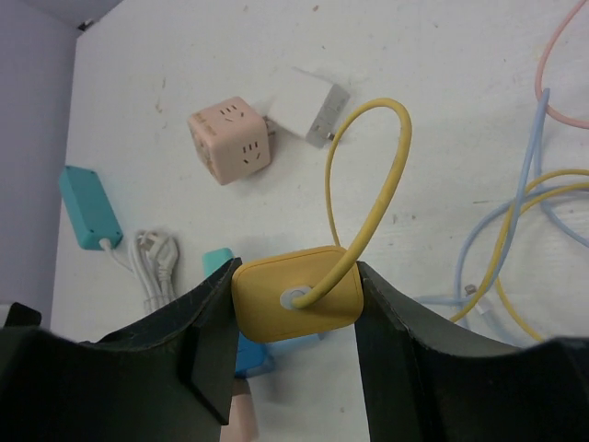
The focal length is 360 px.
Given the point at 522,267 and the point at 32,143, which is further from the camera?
the point at 32,143

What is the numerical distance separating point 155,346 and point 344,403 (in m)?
0.27

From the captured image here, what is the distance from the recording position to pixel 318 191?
1.086 feet

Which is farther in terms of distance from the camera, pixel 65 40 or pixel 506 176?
pixel 65 40

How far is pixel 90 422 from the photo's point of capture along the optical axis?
0.155ft

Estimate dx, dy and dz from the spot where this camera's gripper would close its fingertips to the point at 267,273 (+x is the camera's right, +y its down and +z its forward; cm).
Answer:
(-1.0, -0.2, -3.0)

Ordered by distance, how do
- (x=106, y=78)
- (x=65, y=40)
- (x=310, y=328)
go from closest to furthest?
(x=310, y=328) → (x=106, y=78) → (x=65, y=40)

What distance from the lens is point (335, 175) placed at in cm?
32.3

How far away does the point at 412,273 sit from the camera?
0.894ft

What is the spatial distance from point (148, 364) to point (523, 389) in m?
0.05

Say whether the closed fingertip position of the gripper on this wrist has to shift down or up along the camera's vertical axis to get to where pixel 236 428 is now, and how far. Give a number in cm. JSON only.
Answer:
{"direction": "down", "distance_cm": 12.6}

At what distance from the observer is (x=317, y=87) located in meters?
0.31

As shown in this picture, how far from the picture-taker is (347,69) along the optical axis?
1.078 feet

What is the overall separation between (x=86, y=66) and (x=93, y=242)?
38.8 centimetres

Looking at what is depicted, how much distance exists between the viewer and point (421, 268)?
0.882ft

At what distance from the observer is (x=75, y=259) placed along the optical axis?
1.983ft

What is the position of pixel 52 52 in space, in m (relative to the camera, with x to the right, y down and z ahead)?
(-0.492, -0.343, 0.707)

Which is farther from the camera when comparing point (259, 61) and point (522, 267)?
point (259, 61)

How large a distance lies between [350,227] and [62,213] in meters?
0.59

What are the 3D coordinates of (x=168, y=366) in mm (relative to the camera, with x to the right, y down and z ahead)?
(-24, 25, 65)

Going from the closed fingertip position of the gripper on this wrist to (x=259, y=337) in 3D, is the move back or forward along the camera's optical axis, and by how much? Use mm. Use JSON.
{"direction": "back", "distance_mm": 28}

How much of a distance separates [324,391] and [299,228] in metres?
0.14

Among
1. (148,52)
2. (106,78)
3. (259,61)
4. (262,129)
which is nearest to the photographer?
(262,129)

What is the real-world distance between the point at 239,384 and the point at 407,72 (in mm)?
281

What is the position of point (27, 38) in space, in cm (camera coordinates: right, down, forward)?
(-51.7, -35.5, 67.4)

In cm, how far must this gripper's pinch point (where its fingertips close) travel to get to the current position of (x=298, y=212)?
19.4

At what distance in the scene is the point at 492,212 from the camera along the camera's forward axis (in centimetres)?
24.5
